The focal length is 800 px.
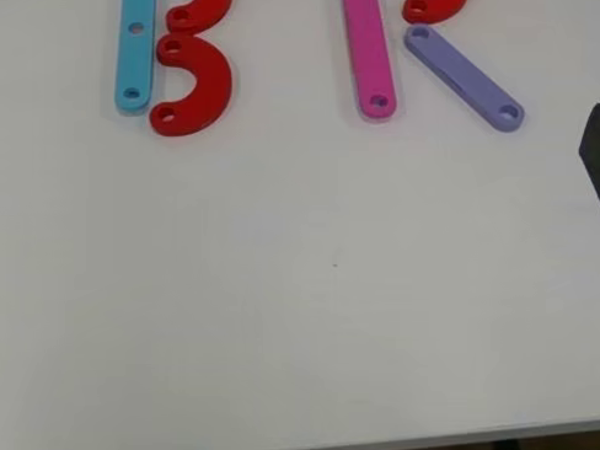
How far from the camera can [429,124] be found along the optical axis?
0.43m

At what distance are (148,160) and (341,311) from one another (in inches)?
5.10

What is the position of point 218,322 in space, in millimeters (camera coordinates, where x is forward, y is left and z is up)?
(371, 39, -45)

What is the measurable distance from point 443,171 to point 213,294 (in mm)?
133

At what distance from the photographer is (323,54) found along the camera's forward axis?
1.476 feet

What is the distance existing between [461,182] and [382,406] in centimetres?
12.3

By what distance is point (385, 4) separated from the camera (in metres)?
0.47

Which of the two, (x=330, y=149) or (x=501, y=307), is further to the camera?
(x=330, y=149)

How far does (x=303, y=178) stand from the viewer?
1.346 feet

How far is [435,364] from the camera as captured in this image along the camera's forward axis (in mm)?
364

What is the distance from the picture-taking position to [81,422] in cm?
34.7

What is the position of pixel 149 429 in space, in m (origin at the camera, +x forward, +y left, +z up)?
(0.346, 0.066, -0.088)

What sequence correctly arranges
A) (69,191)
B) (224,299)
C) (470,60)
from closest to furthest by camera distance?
(224,299), (69,191), (470,60)

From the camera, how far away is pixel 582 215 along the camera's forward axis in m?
0.40

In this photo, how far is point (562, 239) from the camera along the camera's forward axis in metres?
0.40

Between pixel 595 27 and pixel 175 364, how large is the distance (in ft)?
0.99

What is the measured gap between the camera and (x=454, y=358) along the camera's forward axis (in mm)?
365

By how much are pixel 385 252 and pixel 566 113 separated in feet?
0.43

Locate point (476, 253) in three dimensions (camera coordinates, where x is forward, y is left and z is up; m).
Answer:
(0.391, -0.083, -0.013)

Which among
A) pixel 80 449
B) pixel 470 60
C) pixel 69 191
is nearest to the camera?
pixel 80 449

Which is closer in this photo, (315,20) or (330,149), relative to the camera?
(330,149)

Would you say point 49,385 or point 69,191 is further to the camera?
point 69,191

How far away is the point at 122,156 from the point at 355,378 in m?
0.17
